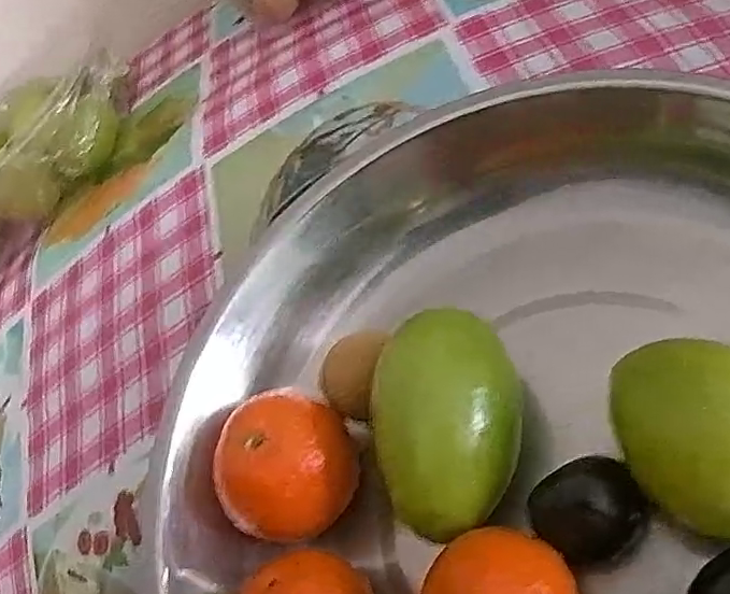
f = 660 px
- depth to the spot at (40, 382): 290 mm.
- the spot at (192, 3) depth from viewpoint: 425 mm.
- closest between the spot at (266, 183) and the spot at (394, 243): The spot at (394, 243).
- more distant: the spot at (194, 399) or the spot at (110, 365): The spot at (110, 365).
- est. distance the spot at (40, 382) to the spot at (394, 243): 192 mm.
- the spot at (510, 307) distance to camera: 187 mm.
